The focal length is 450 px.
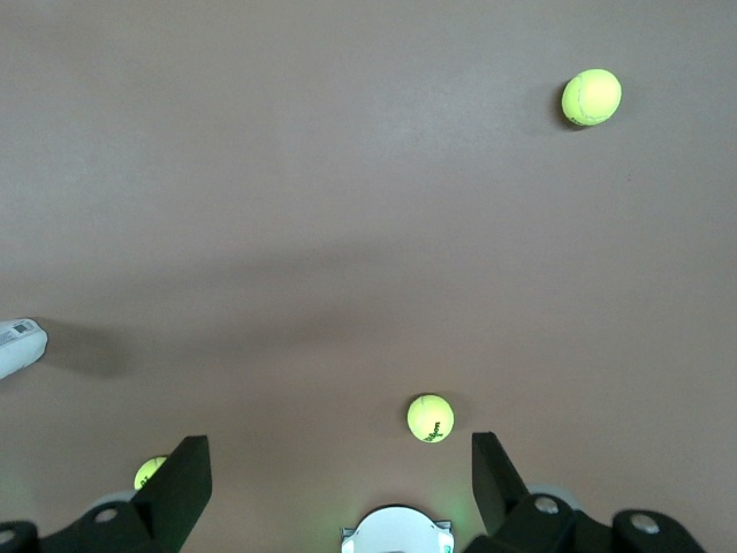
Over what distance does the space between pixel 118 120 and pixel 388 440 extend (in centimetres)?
61.2

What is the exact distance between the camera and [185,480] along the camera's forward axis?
13.0cm

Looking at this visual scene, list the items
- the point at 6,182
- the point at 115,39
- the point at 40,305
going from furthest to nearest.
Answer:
the point at 40,305, the point at 6,182, the point at 115,39

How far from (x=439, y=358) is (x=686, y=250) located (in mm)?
382

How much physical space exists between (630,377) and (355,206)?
1.597ft

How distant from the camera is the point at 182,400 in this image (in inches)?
27.59

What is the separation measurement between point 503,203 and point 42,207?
65.7 cm

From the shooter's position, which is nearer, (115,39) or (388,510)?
(115,39)

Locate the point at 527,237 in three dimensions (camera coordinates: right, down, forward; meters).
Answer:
(0.220, -0.057, 0.626)

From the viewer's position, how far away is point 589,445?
699mm

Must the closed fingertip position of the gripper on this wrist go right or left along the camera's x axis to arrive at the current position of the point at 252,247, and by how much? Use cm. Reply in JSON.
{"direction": "left", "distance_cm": 15.9}

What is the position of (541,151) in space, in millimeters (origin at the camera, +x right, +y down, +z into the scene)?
(230, -171, 598)

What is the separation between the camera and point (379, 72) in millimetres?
580

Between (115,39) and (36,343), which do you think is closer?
(115,39)

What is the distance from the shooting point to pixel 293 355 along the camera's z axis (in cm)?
67.8

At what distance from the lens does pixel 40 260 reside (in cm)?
65.3

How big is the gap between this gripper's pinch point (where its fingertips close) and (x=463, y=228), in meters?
0.499

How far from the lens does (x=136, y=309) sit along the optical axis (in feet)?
2.192

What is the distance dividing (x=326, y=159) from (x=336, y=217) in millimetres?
80

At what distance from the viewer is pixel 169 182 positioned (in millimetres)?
622

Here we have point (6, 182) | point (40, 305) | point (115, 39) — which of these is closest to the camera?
point (115, 39)

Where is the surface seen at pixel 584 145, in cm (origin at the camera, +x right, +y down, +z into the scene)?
(28.6, -17.8, 59.4)

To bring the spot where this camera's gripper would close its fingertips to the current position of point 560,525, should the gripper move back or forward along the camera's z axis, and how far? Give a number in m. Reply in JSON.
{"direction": "back", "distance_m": 0.067}

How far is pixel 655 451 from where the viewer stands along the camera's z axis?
0.697 metres

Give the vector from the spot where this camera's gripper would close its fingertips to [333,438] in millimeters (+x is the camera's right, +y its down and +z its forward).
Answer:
(-50, 195, 545)

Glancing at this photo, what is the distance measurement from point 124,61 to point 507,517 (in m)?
0.691
